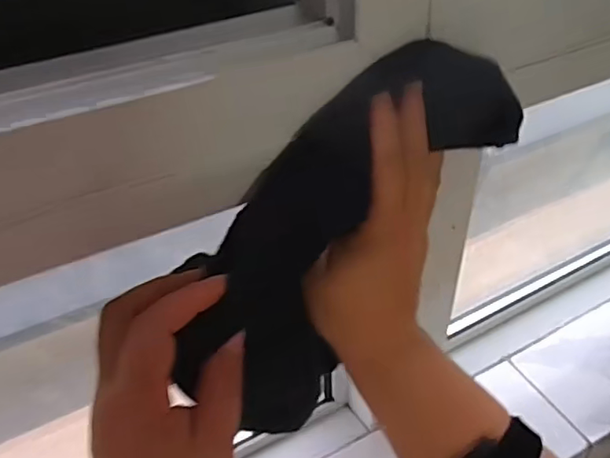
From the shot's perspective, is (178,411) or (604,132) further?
(604,132)

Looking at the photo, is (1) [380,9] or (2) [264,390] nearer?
(1) [380,9]

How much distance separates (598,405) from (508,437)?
1.259 ft

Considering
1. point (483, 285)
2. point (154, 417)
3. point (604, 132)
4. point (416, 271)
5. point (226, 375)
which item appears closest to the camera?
point (154, 417)

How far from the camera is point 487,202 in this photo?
3.419 ft

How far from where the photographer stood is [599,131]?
3.159ft

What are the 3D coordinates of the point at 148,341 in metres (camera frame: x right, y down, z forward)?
(-0.072, 0.052, 0.266)

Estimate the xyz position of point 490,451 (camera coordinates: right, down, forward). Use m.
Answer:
(0.097, 0.116, 0.296)

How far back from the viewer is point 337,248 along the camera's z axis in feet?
1.027

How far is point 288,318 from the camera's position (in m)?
0.352

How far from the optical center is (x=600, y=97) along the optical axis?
93.6cm

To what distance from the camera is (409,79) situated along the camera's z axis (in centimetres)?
32.7

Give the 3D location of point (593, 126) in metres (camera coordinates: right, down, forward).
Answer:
(0.491, -0.175, 0.961)

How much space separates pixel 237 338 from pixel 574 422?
0.464m

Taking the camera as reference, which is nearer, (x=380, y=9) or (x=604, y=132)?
(x=380, y=9)

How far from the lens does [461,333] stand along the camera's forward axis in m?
0.717

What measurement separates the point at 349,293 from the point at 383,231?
0.128ft

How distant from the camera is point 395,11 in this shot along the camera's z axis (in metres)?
0.309

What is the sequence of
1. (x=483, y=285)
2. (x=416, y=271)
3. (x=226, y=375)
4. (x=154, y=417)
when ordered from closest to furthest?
(x=154, y=417) → (x=226, y=375) → (x=416, y=271) → (x=483, y=285)

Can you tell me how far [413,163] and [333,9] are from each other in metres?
0.097

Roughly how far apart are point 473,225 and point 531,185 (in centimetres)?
12.6

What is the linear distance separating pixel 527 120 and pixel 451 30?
72.6cm

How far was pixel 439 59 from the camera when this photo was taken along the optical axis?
32.7cm
